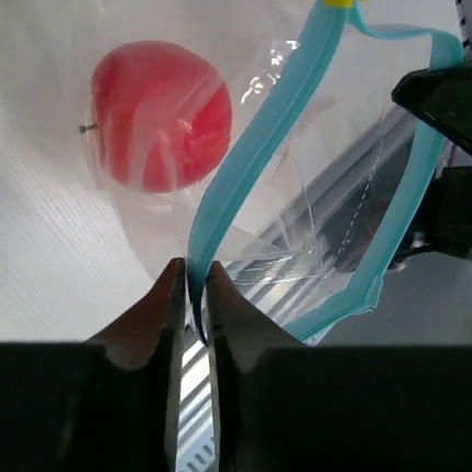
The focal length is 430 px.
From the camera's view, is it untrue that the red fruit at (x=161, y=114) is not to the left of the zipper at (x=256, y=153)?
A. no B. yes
B
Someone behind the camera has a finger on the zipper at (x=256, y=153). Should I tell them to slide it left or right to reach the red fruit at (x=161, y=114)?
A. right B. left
B
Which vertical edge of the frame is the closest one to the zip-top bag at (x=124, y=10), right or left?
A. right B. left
B
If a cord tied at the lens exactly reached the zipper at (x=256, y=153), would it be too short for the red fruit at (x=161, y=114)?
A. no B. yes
B
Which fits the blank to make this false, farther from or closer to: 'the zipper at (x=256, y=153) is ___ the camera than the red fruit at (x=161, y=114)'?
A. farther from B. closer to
A
